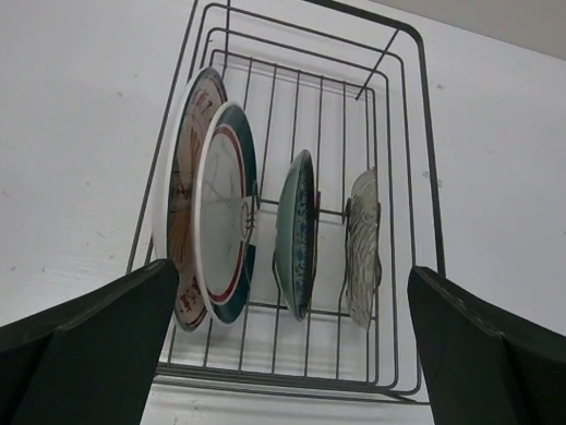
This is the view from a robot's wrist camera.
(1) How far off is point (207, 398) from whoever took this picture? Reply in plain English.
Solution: About 376 millimeters from the camera.
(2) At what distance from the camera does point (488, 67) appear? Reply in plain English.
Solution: Close to 668 millimeters.
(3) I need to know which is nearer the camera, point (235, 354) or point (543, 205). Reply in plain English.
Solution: Point (235, 354) is closest.
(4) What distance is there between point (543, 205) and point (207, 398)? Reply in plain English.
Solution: approx 500 millimeters
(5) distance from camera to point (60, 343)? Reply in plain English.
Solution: Roughly 84 millimeters.
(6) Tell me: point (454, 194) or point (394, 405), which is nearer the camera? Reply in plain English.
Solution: Point (394, 405) is closer.
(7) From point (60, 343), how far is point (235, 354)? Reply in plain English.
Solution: Straight line: 329 millimeters.
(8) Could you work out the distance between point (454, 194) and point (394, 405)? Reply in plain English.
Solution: ~274 millimeters
